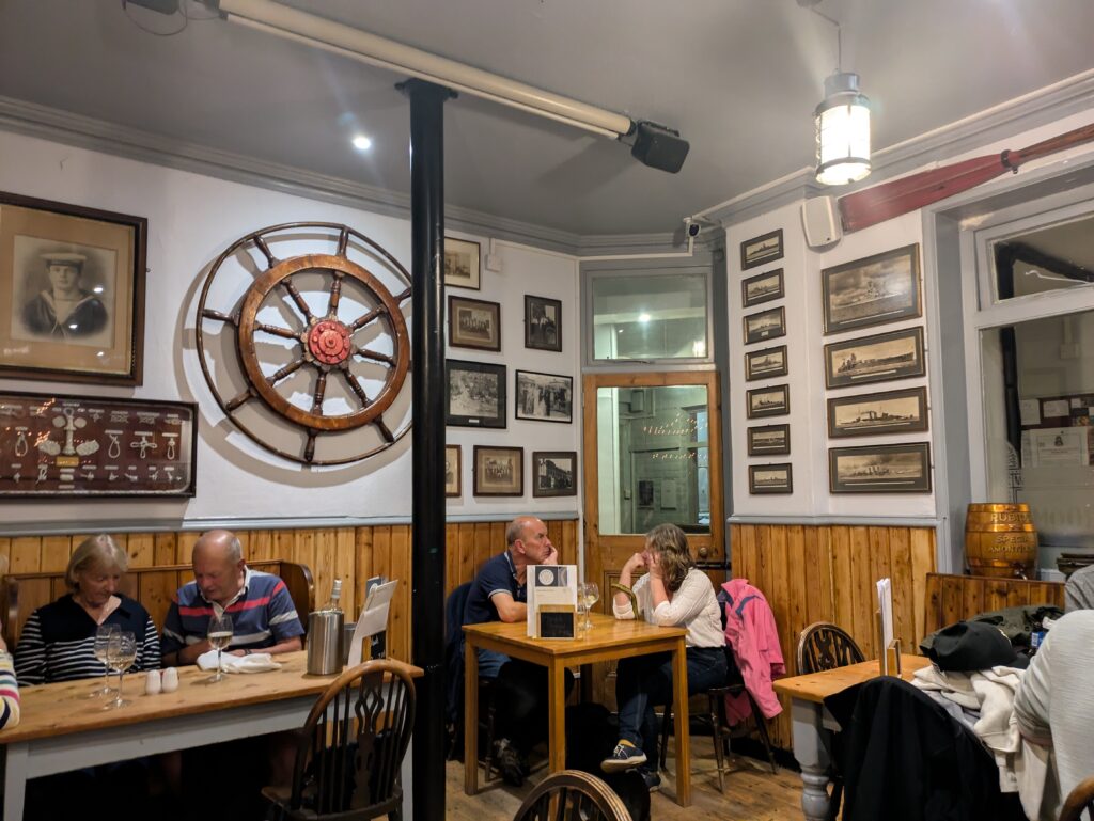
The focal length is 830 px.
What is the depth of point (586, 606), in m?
3.799
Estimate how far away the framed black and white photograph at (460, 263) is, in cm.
484.4
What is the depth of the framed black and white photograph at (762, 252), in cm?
464.8
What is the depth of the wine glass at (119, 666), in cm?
236.5
